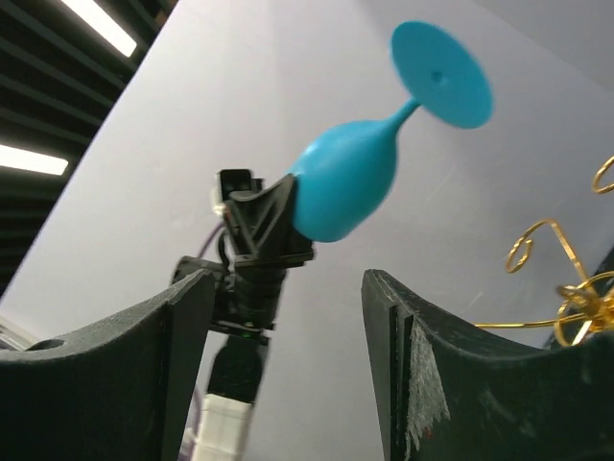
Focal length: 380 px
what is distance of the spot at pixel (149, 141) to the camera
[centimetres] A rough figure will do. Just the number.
73
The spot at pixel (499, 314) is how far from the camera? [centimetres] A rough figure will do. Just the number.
73
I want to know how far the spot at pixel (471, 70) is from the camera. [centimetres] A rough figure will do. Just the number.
22
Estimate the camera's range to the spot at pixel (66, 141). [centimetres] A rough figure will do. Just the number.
236
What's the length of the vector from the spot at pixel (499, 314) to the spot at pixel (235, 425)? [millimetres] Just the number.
557
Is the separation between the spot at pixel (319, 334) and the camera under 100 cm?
yes
